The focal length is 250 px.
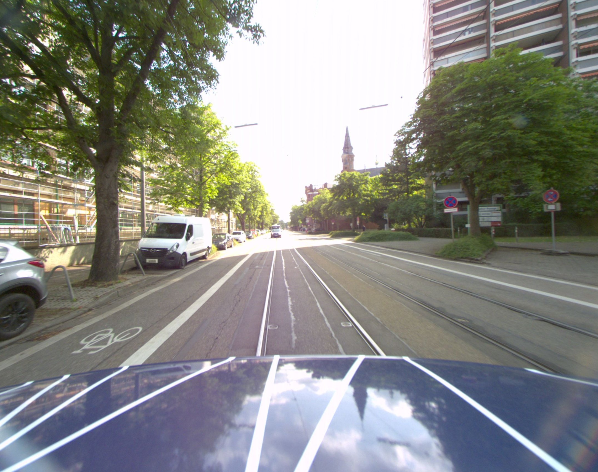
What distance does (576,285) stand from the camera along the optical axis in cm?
764

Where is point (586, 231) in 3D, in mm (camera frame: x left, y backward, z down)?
(-20750, -20345, -402)

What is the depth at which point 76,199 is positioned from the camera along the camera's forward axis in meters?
20.7

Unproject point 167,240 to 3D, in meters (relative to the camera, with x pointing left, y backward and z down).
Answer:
(5.75, -10.43, 0.22)

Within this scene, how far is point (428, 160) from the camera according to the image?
16736 millimetres

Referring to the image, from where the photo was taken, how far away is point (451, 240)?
24501mm

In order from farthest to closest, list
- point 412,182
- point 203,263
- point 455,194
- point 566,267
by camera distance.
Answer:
point 412,182, point 455,194, point 203,263, point 566,267

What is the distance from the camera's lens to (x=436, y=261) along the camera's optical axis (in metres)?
12.9

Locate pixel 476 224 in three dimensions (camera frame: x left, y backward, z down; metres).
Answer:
(-17.30, -26.55, -1.20)

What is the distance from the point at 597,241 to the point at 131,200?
41.8 m

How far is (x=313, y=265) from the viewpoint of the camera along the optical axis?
1176 centimetres

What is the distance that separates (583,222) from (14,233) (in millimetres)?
43107

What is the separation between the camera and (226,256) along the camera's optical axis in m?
16.2

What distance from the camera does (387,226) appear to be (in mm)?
39598

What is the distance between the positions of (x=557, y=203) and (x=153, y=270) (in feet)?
92.0

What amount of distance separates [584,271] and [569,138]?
5.13 meters

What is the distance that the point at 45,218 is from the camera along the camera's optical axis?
18.1 metres

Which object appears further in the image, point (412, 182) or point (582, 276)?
point (412, 182)

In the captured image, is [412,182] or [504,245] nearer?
[504,245]

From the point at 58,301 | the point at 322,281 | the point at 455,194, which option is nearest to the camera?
the point at 58,301

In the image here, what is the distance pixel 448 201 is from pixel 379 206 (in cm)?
1088

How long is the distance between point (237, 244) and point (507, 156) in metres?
21.5

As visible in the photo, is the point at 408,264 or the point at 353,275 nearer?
the point at 353,275
